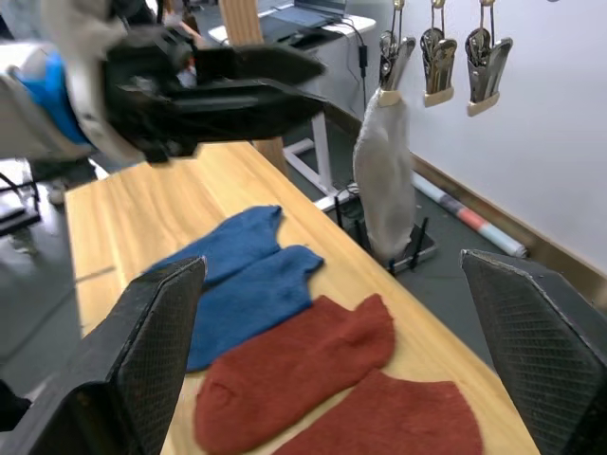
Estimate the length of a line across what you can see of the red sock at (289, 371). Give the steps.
Real size ≈ 18.2 cm
Opposite edges: (195, 427), (388, 313)
Apparent size = √((388 − 195)² + (427 − 313)²) = 224 px
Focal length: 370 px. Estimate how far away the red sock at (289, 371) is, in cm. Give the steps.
Distance from the camera = focal length × real size ÷ apparent size = 370 × 18.2 ÷ 224 = 30.1 cm
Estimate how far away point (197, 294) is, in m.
0.100
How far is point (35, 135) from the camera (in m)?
0.208
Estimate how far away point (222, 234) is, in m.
0.453
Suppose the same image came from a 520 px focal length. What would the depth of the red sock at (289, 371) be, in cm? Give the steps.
Distance from the camera = focal length × real size ÷ apparent size = 520 × 18.2 ÷ 224 = 42.2 cm
